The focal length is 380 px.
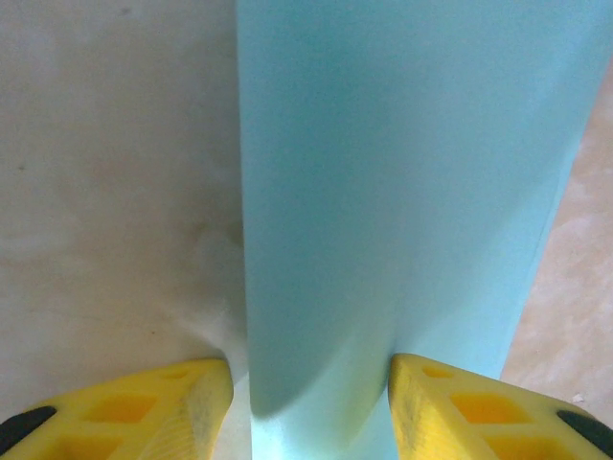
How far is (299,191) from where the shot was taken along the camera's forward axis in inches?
2.89

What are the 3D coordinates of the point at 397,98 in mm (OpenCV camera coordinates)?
(18, -26, 72)

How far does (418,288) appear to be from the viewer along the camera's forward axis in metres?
0.095

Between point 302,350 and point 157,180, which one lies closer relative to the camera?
point 157,180

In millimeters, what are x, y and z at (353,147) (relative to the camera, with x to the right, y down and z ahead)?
(10, -17, 73)

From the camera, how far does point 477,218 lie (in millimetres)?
93

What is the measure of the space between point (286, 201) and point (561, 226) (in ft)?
0.285

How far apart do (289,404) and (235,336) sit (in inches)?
0.97

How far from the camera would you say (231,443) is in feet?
0.334

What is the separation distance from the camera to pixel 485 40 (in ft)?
0.240

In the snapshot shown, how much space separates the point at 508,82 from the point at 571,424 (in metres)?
0.066

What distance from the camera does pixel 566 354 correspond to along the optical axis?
0.468 feet

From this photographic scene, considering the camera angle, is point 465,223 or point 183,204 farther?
point 465,223

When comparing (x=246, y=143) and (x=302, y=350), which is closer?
(x=246, y=143)

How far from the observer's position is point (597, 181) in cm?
10.6

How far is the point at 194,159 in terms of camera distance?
67 millimetres

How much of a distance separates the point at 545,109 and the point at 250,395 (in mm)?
99

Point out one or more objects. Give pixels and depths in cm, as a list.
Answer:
- paper [383, 192]: 7.9 cm
